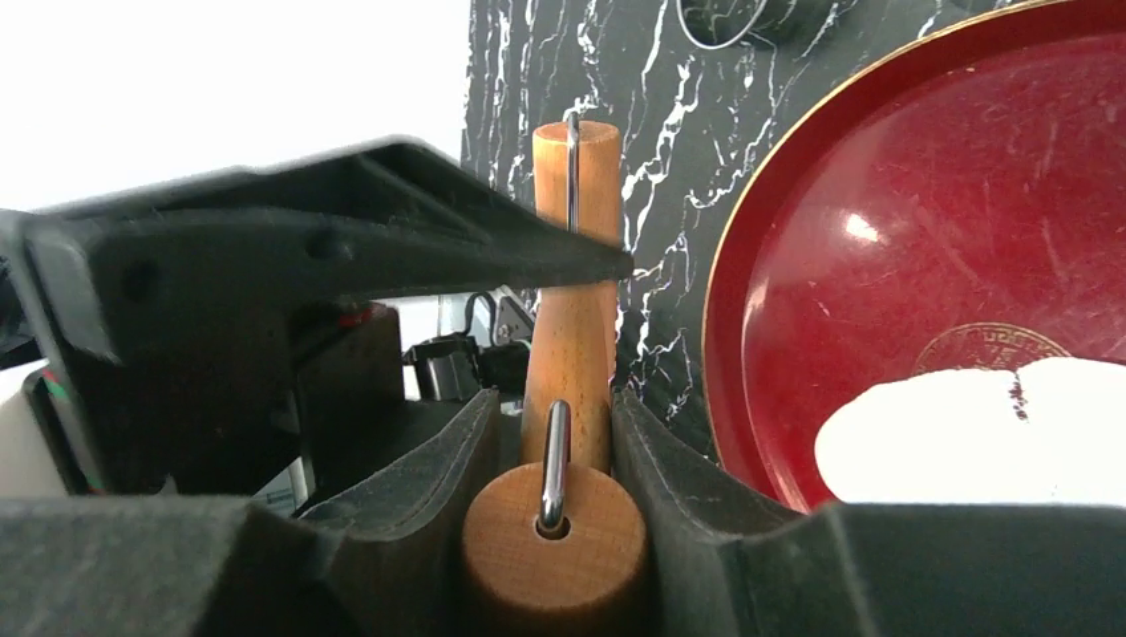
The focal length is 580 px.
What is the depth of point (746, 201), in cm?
31.1
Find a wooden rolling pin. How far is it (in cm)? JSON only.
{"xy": [553, 536], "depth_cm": 7.9}
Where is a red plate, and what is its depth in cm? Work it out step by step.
Location: (920, 255)
Endpoints: (851, 80), (987, 366)
Size in pixels = sqrt((987 - 851)**2 + (366 - 80)**2) = 317 px
Actual size ~ 13.6 cm
Distance from the camera = focal length * actual size / size in pixels = 580 * 13.6 / 317 = 24.9 cm
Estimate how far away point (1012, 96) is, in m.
0.219
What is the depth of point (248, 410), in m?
0.144
